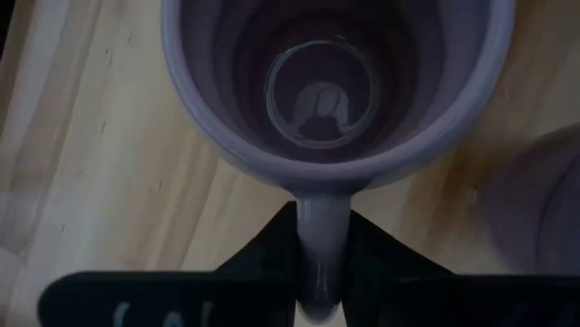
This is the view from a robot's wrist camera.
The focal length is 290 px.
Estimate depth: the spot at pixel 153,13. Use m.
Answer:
Around 0.185 m
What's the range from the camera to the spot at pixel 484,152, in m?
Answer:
Around 0.159 m
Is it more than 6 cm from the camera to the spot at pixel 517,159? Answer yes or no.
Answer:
Yes
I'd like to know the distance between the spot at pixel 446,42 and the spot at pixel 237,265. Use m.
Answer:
Around 0.087 m
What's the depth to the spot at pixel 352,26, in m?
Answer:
Around 0.120 m
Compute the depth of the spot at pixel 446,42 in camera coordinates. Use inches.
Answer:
Around 3.5 in
